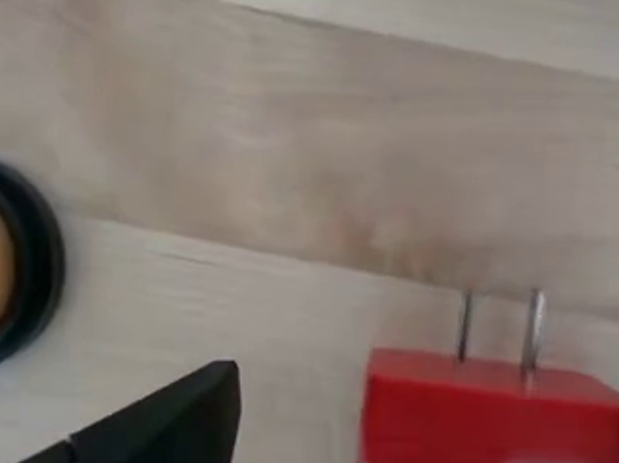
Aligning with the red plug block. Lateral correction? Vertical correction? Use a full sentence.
To center the red plug block on the tool axis, the gripper moves 7 millimeters right and 5 millimeters down.

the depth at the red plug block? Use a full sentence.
The red plug block lies at roughly 101 millimeters from the camera.

